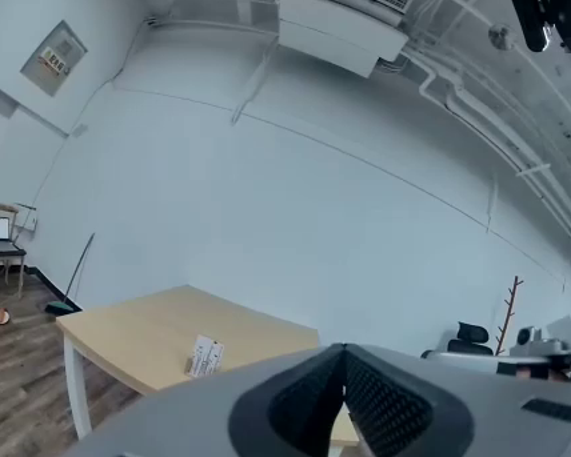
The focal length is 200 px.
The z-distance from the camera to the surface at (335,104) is 160 centimeters.
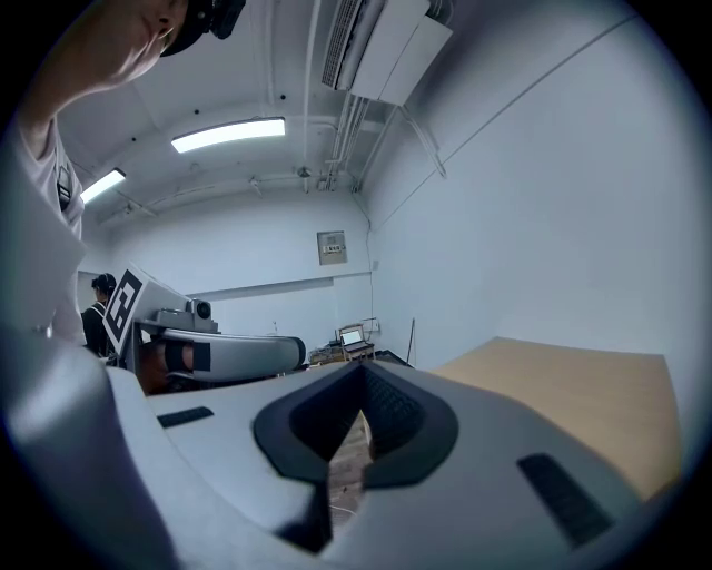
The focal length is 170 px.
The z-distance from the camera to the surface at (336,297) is 269 centimeters.
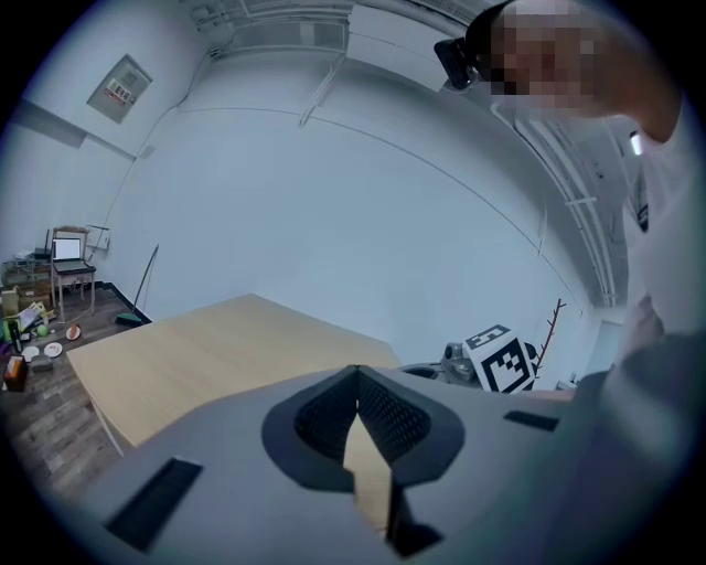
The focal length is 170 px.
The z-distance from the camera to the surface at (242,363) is 39 centimeters.
